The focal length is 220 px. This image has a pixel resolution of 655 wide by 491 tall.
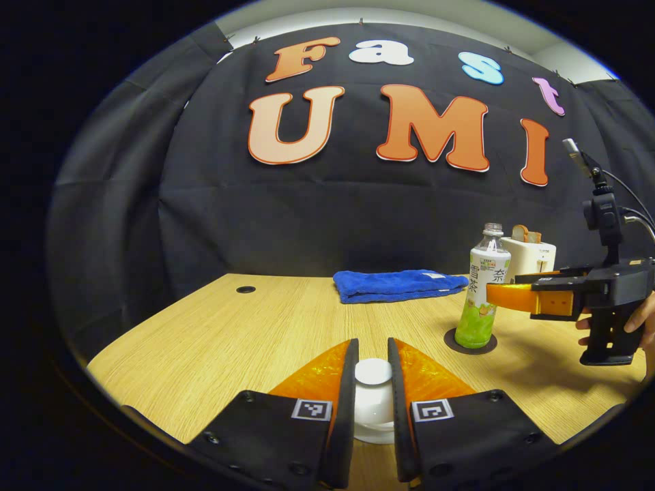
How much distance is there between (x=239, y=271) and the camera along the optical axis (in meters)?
0.716

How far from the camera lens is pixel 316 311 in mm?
461

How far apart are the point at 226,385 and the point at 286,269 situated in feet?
1.662

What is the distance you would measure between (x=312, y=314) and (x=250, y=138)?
2.031 ft

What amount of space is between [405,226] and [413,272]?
155 mm

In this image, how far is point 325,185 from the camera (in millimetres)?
613

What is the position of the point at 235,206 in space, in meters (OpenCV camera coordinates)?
(-0.300, -0.140, 0.650)

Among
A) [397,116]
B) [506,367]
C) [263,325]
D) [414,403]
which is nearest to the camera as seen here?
[414,403]

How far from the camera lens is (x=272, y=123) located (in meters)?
0.583

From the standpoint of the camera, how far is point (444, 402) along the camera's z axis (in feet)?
0.183

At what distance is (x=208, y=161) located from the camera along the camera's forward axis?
0.607 meters

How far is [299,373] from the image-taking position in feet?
0.328

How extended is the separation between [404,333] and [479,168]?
0.581 meters

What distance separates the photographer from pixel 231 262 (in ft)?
2.321

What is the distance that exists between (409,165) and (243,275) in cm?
66.1

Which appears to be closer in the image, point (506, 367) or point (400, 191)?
point (506, 367)

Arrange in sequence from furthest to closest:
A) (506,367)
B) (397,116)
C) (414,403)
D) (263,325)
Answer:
(397,116) → (263,325) → (506,367) → (414,403)

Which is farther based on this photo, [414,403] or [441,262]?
[441,262]

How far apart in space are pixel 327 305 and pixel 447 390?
431 millimetres

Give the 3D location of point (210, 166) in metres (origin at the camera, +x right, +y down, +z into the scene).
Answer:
(-0.406, -0.292, 0.614)

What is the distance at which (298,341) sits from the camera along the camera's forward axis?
33.9cm

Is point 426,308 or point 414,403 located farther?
point 426,308

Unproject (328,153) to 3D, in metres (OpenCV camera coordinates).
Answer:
(-0.008, -0.303, 0.588)
